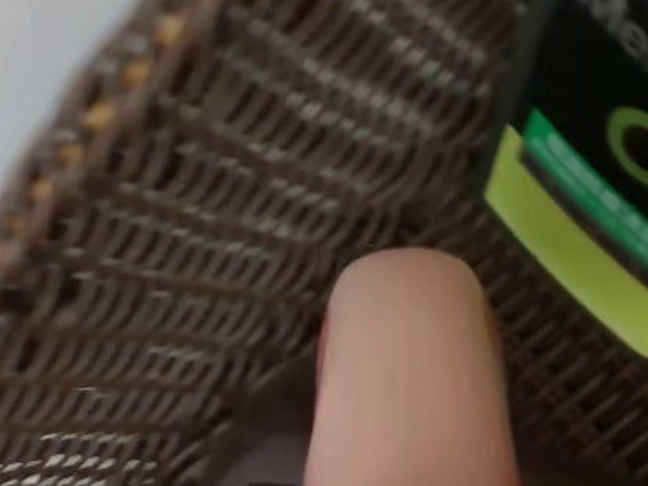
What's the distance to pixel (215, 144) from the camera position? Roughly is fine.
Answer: 21 cm
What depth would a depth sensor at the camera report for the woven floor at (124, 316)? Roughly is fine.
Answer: 24 cm
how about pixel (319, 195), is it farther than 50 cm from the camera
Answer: no
